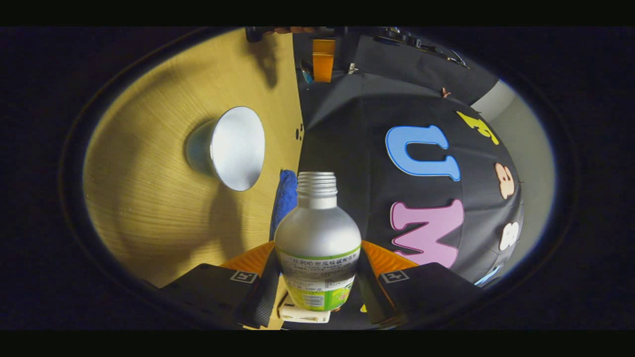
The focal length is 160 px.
the surface at (279, 242) or the surface at (378, 137) nearer to camera The surface at (279, 242)
i need the depth for the surface at (306, 130)
Report lengths in mm. Approx. 619 millimeters
In this picture, how far from the camera is the surface at (323, 124), in mm? Approx. 596 millimeters
The surface at (369, 106): more than 1000 millimeters from the lens or not? (yes/no) No
What distance separates the surface at (301, 108) from the camera, in mm? Approx. 577 millimeters
